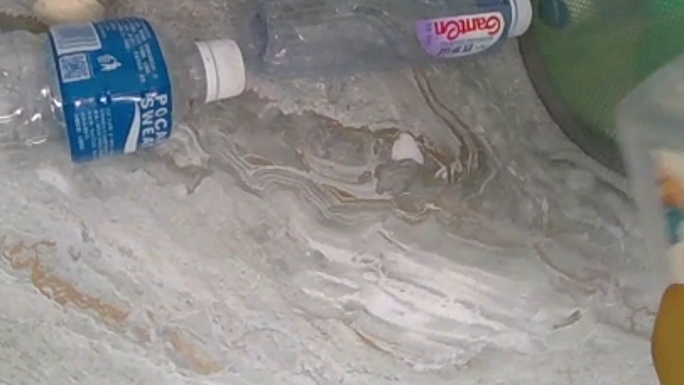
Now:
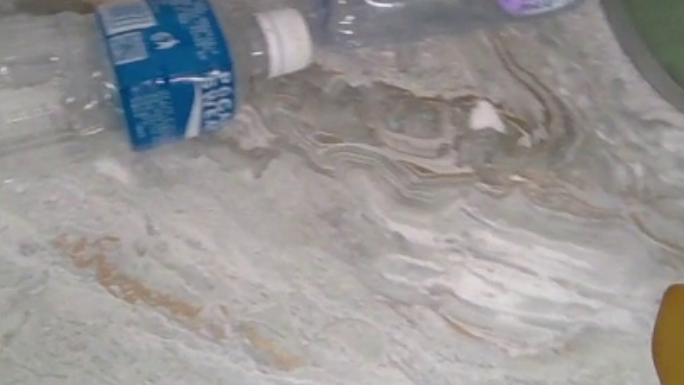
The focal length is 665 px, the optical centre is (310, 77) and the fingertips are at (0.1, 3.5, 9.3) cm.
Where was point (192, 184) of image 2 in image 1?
[128, 196]
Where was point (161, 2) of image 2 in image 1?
[108, 27]
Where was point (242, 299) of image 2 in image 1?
[167, 306]
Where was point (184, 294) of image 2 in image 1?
[114, 299]
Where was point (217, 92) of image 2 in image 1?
[154, 112]
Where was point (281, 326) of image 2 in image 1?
[202, 333]
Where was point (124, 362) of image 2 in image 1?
[51, 359]
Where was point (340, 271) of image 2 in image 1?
[261, 283]
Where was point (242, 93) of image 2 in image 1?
[179, 114]
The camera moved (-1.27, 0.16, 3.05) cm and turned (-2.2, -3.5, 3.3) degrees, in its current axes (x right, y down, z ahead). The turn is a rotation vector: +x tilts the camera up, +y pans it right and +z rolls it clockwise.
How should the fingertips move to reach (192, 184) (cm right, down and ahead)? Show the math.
In image 1: (128, 196)
Lens distortion: small
Corrected for the turn = (128, 196) rotated by (2.2, 3.5, -3.3) degrees = (178, 177)
Disparity in x = 178 - 192 = -14 px
Pixels from centre = 178 - 310 = -132 px
Depth = (focal length · move right - pixels from centre · move ahead) / disparity = (665 · (-1.27) - (-132) · 3.05) / (-14) = (-844.55 - (-402.6)) / (-14) = -441.95 / (-14) = 31.6 cm
Right of the camera = (x - centre x) · depth / focal length = (192 - 310) · 31.6 / 665 = -5.6 cm
Down from the camera = (y - centre y) · depth / focal length = (184 - 77) · 31.6 / 665 = 5.1 cm
Offset = (right, down, depth) - fingertips = (-5.6, 5.1, 31.6) - (0.1, 3.5, 9.3) = (-5.7, 1.6, 22.3) cm
If I closed now, would that point be between the fingertips? no
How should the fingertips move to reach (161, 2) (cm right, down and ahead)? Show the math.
In image 1: (108, 27)
Lens distortion: small
Corrected for the turn = (108, 27) rotated by (2.2, 3.5, -3.3) degrees = (148, 13)
Disparity in x = 148 - 161 = -13 px
Pixels from centre = 148 - 310 = -162 px
Depth = (focal length · move right - pixels from centre · move ahead) / disparity = (665 · (-1.27) - (-162) · 3.05) / (-13) = (-844.55 - (-494.1)) / (-13) = -350.45 / (-13) = 27.0 cm
Right of the camera = (x - centre x) · depth / focal length = (161 - 310) · 27.0 / 665 = -6.0 cm
Down from the camera = (y - centre y) · depth / focal length = (2 - 77) · 27.0 / 665 = -3.0 cm
Offset = (right, down, depth) - fingertips = (-6.0, -3.0, 27.0) - (0.1, 3.5, 9.3) = (-6.1, -6.5, 17.7) cm
If I closed now, would that point be between the fingertips? no
